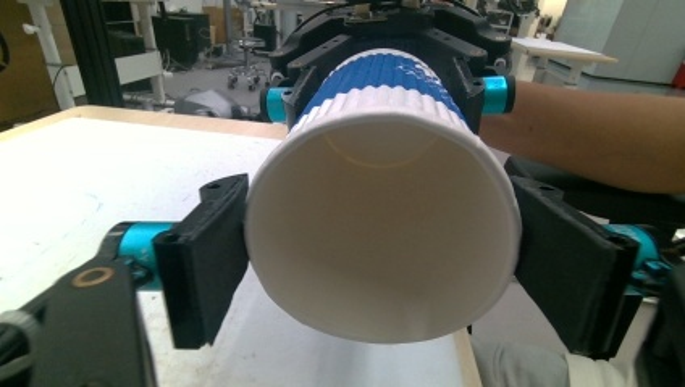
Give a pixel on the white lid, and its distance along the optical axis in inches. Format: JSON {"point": null, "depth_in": null}
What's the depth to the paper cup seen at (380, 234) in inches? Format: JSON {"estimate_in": 3.7}
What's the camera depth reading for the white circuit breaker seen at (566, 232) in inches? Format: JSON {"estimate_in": null}
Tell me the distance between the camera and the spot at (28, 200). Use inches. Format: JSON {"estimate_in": 12.9}
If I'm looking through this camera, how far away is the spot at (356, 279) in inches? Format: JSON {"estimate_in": 3.7}
